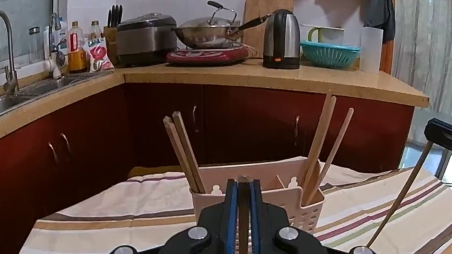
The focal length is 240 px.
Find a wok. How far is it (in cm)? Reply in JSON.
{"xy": [212, 32], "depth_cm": 92.0}
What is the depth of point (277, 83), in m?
0.727
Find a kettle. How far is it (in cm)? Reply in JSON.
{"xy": [282, 39], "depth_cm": 82.1}
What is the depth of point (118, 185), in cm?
51.2
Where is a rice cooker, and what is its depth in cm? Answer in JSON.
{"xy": [146, 39], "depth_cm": 94.0}
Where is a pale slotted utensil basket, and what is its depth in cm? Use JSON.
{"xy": [302, 211], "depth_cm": 30.6}
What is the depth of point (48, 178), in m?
0.526
